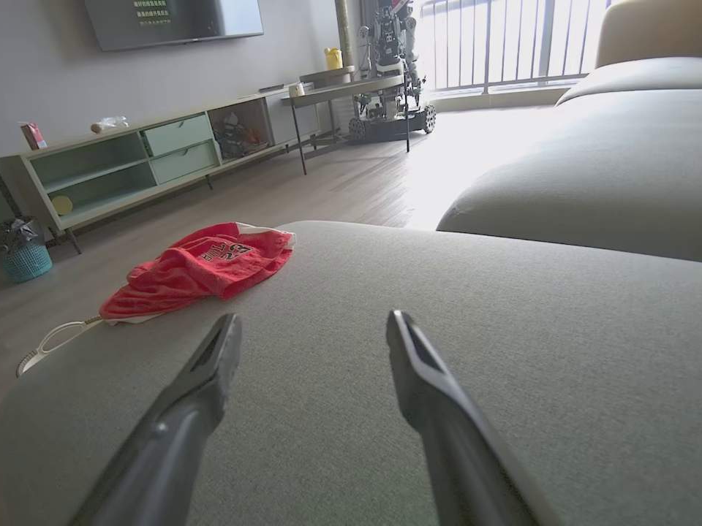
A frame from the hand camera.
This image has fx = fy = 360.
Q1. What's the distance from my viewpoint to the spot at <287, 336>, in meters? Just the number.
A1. 0.311

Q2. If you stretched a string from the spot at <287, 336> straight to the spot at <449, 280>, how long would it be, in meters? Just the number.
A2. 0.158

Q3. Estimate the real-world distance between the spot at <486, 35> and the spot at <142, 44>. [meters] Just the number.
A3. 2.712

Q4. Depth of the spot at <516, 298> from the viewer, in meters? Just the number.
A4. 0.313

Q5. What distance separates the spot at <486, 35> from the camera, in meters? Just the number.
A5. 3.165

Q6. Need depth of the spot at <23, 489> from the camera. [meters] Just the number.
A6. 0.231

